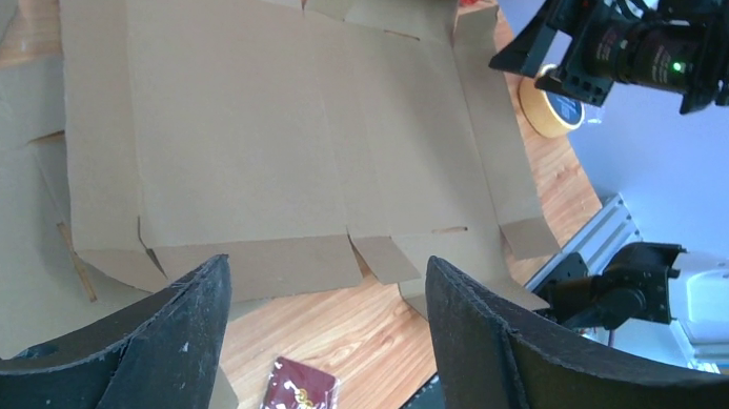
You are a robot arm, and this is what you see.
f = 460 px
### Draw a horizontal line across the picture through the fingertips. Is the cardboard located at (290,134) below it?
no

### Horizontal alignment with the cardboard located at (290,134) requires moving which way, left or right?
left

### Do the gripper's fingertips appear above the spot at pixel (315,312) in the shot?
yes

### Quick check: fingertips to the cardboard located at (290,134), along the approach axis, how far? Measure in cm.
25.9

